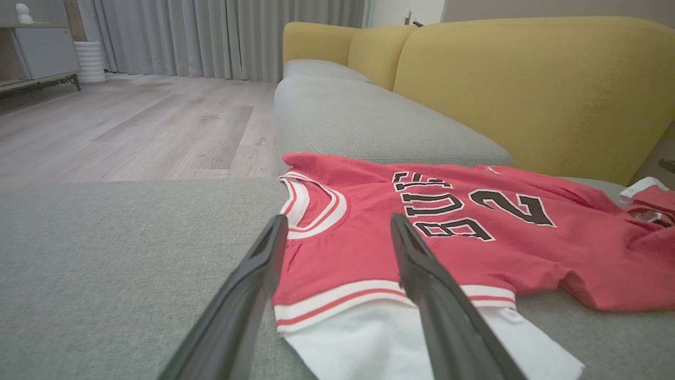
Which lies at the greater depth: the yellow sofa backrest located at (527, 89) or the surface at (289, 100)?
the surface at (289, 100)
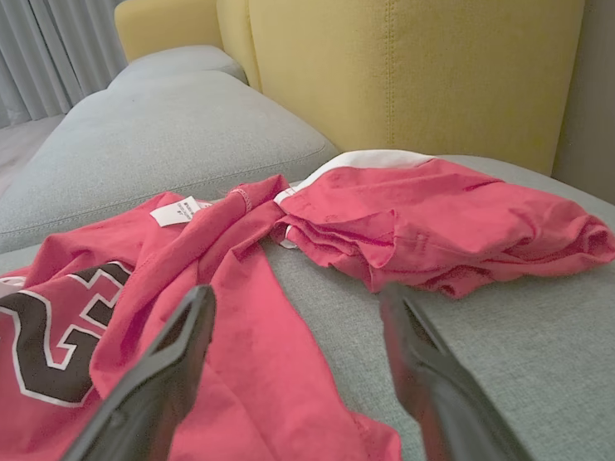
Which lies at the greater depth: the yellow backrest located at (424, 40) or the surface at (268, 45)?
the surface at (268, 45)
